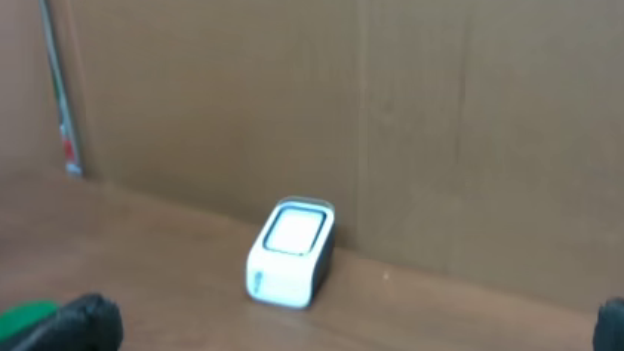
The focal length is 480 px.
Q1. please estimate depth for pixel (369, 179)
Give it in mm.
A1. 698 millimeters.

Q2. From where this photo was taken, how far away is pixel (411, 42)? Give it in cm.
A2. 59.1 centimeters.

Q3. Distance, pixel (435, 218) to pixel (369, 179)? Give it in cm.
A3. 10.8 centimeters.

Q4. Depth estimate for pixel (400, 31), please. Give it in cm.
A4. 59.3 centimeters.

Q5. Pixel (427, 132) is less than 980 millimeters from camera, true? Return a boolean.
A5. True

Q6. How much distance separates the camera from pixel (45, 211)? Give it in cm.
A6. 91.7 centimeters.

